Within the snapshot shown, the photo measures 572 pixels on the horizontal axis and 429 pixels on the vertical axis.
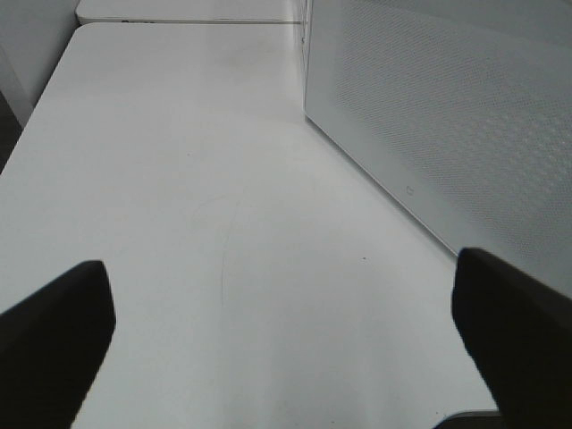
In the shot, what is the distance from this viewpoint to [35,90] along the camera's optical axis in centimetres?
60.1

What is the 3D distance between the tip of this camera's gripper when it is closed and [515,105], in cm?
25.6

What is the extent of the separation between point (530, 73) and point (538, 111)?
0.082 ft

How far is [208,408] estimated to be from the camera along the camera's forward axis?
0.34m

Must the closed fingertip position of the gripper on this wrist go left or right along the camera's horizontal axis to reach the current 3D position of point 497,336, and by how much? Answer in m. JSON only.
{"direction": "right", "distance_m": 0.050}

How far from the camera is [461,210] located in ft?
1.27

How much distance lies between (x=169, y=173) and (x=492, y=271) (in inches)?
16.78

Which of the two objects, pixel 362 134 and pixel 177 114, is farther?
pixel 177 114

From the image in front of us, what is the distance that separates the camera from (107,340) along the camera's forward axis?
0.12 metres

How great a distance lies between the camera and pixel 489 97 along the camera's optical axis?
12.41 inches

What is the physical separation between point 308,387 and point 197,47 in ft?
1.66

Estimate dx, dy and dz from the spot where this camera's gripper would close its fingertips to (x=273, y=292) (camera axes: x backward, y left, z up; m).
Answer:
(-0.277, 0.009, -0.056)

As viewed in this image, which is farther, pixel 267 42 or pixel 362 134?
pixel 267 42

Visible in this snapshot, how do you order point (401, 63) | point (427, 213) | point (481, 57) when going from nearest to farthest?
1. point (481, 57)
2. point (401, 63)
3. point (427, 213)

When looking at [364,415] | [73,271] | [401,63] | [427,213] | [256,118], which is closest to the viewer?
[73,271]

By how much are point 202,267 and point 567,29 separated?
1.082 feet

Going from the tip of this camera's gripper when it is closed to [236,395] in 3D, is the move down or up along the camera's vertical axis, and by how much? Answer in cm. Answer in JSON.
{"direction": "down", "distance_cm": 12.2}

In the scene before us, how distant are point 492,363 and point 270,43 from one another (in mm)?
627

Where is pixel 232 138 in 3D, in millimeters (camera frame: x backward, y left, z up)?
(-532, 62, 69)

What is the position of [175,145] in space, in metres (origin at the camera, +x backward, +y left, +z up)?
(-0.522, 0.128, 0.059)

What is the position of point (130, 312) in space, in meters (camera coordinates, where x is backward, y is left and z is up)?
(-0.384, 0.133, -0.102)

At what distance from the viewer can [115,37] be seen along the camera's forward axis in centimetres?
67.2

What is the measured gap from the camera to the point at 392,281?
40.8 cm

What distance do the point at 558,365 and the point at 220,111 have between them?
1.697 ft

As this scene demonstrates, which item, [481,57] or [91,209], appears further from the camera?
[91,209]

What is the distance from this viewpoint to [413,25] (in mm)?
345

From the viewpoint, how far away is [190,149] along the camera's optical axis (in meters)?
0.52
